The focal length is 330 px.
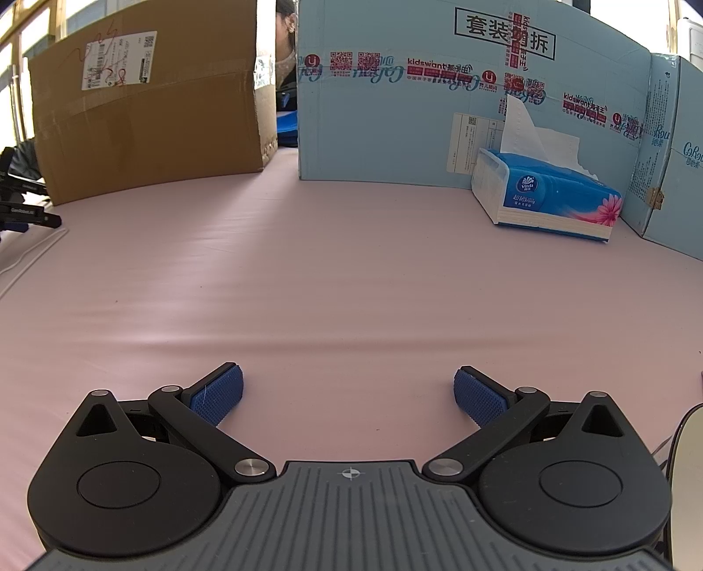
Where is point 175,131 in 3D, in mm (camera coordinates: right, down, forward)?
(-231, -214, 349)

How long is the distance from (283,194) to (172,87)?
8.62 inches

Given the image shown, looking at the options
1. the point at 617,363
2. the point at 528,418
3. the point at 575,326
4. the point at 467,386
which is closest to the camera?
the point at 528,418

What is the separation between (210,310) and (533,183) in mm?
286

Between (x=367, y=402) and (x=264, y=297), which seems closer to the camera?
(x=367, y=402)

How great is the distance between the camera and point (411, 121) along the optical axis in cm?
32.6

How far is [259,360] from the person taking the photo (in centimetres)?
16.0

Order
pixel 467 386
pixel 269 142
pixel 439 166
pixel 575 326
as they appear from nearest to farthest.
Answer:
pixel 467 386 < pixel 575 326 < pixel 439 166 < pixel 269 142

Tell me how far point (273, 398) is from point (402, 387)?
0.060 m

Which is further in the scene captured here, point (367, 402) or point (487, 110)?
point (487, 110)

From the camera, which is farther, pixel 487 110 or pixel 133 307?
pixel 487 110

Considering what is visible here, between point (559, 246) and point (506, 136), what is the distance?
0.122 meters

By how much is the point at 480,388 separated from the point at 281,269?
6.28 inches

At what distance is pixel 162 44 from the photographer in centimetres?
26.9

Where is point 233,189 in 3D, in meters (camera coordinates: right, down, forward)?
(-0.140, -0.125, 0.360)

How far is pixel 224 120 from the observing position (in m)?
0.350

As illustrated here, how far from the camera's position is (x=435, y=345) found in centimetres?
17.1

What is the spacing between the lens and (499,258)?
0.246m

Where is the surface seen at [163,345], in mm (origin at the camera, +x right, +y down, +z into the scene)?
(-106, 29, 164)

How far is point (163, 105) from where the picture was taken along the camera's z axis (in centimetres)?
32.2

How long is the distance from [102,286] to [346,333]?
7.82 inches

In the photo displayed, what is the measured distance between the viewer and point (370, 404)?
14.2cm

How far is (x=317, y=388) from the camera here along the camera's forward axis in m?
0.148
